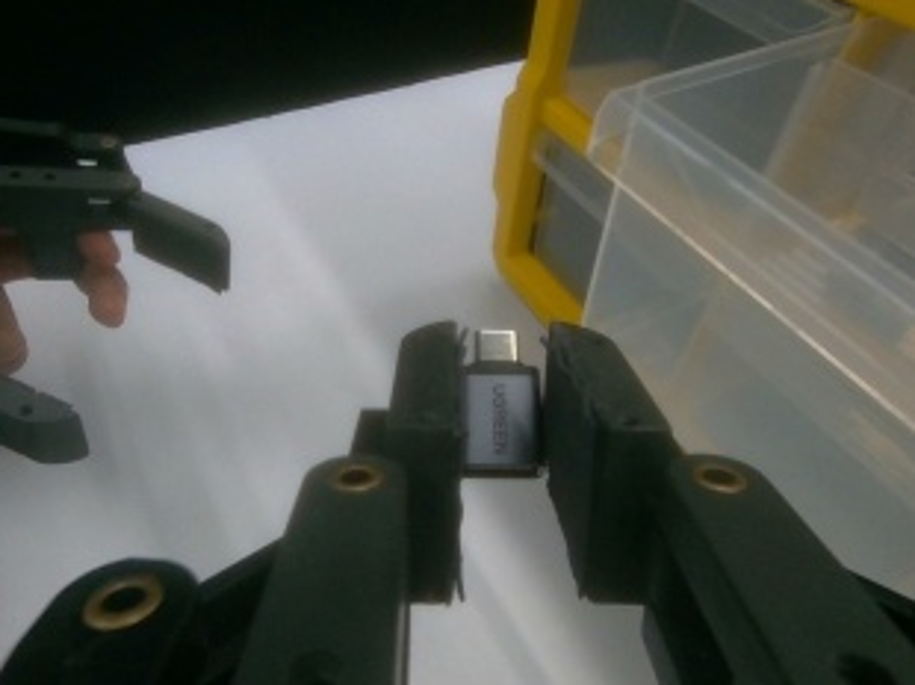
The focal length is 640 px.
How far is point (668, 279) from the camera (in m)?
0.165
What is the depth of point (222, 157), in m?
0.456
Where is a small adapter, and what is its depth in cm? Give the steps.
Pixel: (500, 382)
Edge pixels: (501, 332), (501, 476)
Size in the image = 476 - 332 = 144 px
Physical size ≈ 2.1 cm
Distance = focal length × physical size / size in the image = 640 × 2.1 / 144 = 9.3 cm
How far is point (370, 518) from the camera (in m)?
0.062
